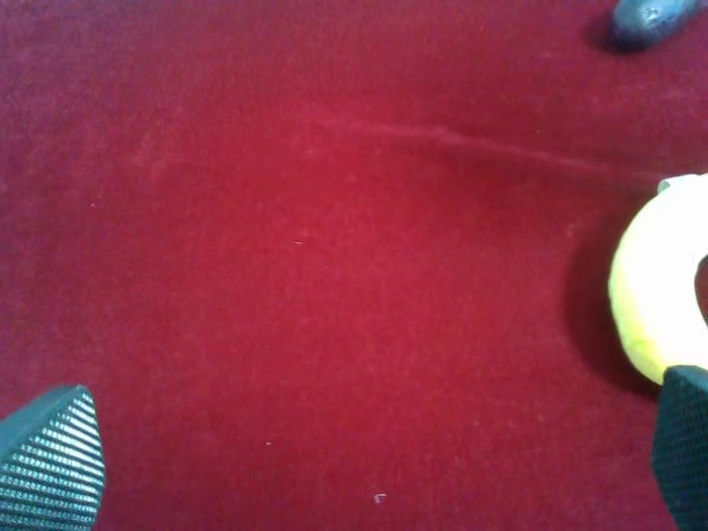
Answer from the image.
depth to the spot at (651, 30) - 52.9 cm.
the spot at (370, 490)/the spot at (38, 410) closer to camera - The spot at (38, 410).
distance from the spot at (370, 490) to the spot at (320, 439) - 3.7 cm.
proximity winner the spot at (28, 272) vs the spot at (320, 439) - The spot at (320, 439).
